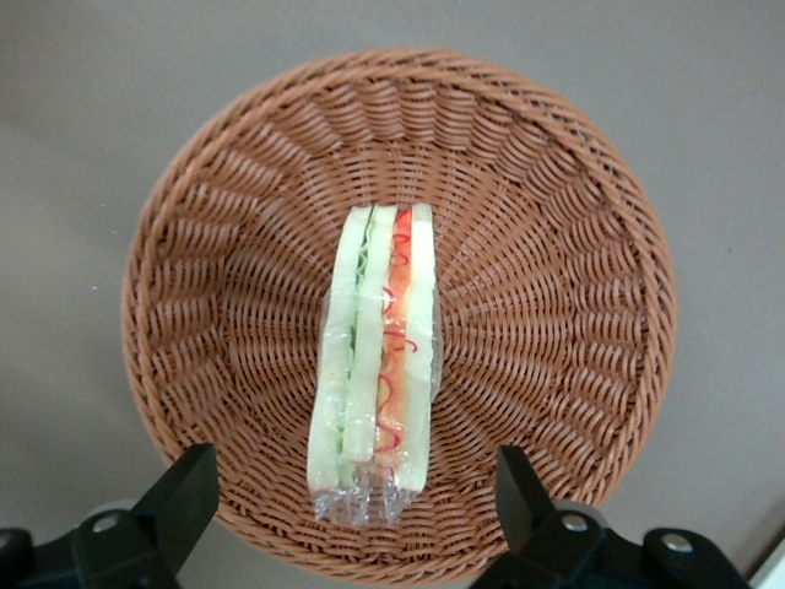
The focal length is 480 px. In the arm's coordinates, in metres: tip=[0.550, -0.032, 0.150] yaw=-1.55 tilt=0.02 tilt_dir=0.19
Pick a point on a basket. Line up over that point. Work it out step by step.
Basket: pixel (557, 307)
Going straight down, the gripper lands at: (364, 424)
Gap right in the picture: about 0.111 m
Gap up in the picture: about 0.029 m
Picture right, in the arm's axes = (cos(yaw), sin(yaw)) = (cos(-1.55), sin(-1.55)) = (0.021, -1.000)
Picture up, in the arm's axes = (-sin(yaw), cos(yaw)) = (1.000, 0.021)
Move = gap right * picture right + gap up * picture up = 0.111 * (0.021, -1.000) + 0.029 * (1.000, 0.021) = (0.031, -0.110) m
New position = tip + move = (0.550, -0.032) + (0.031, -0.110) = (0.581, -0.142) m
Distance to move = sqrt(0.031^2 + (-0.110)^2) = 0.114 m
Lined up before moving (within 0.02 m)? 0.114 >= 0.02, so no
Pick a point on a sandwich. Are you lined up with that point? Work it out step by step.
Sandwich: pixel (374, 357)
Going straight down, the gripper lands at: (364, 424)
Gap right in the picture: about 0.003 m
Gap up in the picture: about 0.022 m
Picture right, in the arm's axes = (cos(yaw), sin(yaw)) = (cos(-1.55), sin(-1.55)) = (0.021, -1.000)
Picture up, in the arm's axes = (-sin(yaw), cos(yaw)) = (1.000, 0.021)
Move = gap right * picture right + gap up * picture up = 0.003 * (0.021, -1.000) + 0.022 * (1.000, 0.021) = (0.022, -0.003) m
New position = tip + move = (0.550, -0.032) + (0.022, -0.003) = (0.572, -0.035) m
Distance to move = sqrt(0.022^2 + (-0.003)^2) = 0.022 m
Lined up (within 0.02 m)? 0.022 >= 0.02, so no
